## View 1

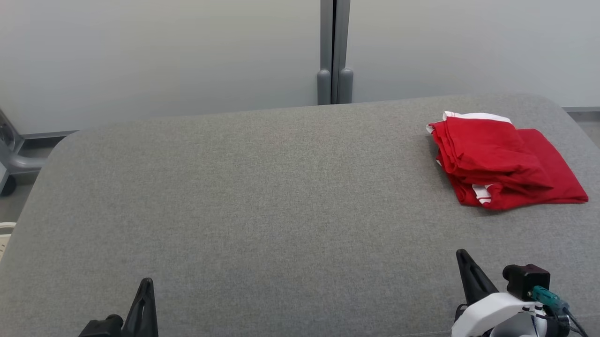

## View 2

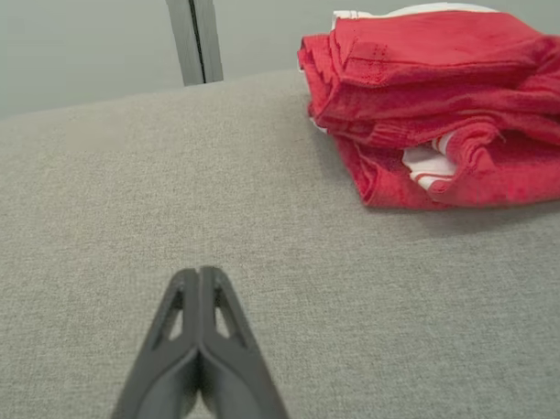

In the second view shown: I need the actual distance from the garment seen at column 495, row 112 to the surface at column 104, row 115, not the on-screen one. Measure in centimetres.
about 33.1 cm

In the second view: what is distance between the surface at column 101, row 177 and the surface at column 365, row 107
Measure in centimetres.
about 19.0 cm

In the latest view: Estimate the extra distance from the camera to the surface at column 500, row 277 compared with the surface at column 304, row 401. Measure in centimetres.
about 4.7 cm

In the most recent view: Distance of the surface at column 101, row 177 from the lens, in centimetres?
about 32.5 cm

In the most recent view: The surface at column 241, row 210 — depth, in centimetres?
about 28.2 cm

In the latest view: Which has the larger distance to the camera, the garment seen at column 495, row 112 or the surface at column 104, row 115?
the surface at column 104, row 115

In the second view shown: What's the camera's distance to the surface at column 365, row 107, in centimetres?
about 26.1 cm

